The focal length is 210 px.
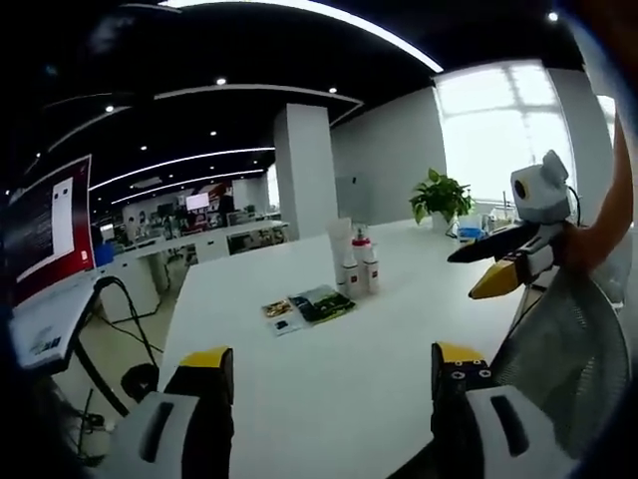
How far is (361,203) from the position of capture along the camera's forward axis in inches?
138.81

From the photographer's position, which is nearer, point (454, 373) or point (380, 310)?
point (454, 373)

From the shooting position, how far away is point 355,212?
3.676 metres

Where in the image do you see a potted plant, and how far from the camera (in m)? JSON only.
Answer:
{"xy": [441, 196], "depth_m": 1.029}

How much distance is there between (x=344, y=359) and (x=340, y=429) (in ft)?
0.401

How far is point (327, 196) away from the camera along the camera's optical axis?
3.048m

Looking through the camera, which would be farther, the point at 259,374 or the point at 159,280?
the point at 159,280

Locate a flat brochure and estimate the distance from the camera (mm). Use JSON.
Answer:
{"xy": [304, 307], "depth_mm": 452}

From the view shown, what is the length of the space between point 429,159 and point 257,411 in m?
2.941

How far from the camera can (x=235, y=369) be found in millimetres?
268

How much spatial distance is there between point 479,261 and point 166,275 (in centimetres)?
387.1

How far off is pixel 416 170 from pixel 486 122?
123.9 cm

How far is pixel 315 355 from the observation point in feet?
0.990

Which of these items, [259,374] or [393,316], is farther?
[393,316]

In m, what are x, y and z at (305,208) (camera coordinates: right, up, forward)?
(-0.328, 0.628, 2.915)

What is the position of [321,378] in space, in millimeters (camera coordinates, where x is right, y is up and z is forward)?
(-10, -173, 253)

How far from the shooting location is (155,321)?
1709 millimetres

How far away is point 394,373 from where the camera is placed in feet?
0.805

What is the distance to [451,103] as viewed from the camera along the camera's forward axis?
71.99 inches

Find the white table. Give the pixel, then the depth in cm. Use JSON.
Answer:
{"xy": [329, 369], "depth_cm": 27.0}
